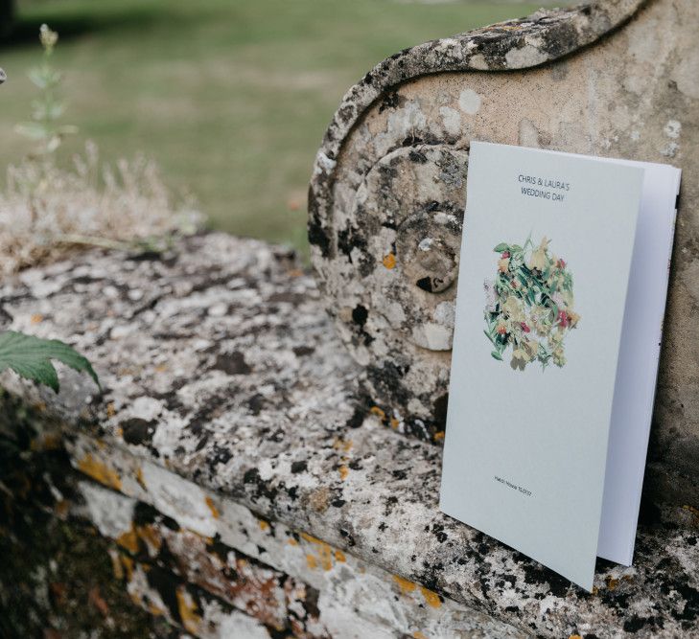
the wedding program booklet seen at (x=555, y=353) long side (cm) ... 21
